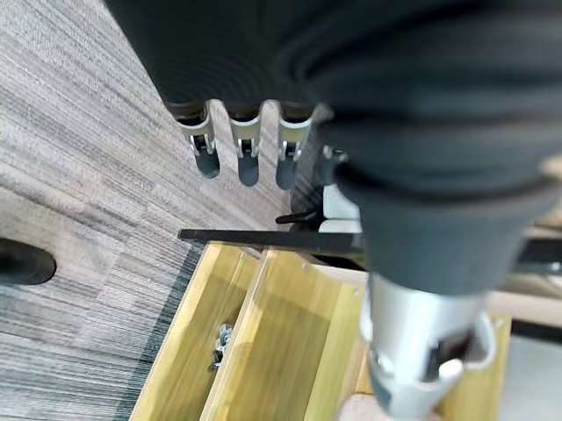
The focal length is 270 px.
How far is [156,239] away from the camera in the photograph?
565 mm

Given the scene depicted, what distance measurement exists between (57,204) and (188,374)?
0.375m

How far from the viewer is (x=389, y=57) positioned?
0.044 meters

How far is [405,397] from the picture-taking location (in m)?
0.091

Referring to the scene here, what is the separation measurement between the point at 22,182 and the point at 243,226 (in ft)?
1.396

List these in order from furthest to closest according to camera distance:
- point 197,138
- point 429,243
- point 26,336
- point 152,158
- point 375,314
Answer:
1. point 152,158
2. point 26,336
3. point 197,138
4. point 375,314
5. point 429,243

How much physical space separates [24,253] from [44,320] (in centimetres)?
11.7

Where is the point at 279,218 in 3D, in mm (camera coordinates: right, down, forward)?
(-20, -24, 795)

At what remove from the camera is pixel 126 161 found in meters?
0.532

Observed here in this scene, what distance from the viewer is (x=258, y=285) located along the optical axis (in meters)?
0.401

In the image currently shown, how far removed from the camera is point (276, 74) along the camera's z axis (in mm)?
68

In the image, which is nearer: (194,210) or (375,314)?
(375,314)

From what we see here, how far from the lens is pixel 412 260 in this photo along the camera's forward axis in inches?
2.53

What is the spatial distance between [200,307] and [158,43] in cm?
52.0

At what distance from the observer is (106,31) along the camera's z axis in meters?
0.507

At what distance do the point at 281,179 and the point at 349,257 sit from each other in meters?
0.138

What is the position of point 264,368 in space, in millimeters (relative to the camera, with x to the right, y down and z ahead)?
(-32, 210, 406)

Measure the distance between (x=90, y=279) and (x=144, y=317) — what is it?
0.126m

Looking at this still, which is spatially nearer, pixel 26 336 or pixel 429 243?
pixel 429 243

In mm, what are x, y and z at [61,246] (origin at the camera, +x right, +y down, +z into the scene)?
(-382, 32, 466)

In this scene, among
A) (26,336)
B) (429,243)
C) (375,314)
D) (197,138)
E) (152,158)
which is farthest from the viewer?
(152,158)

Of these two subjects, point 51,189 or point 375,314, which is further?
point 51,189

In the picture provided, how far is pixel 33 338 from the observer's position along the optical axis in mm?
441
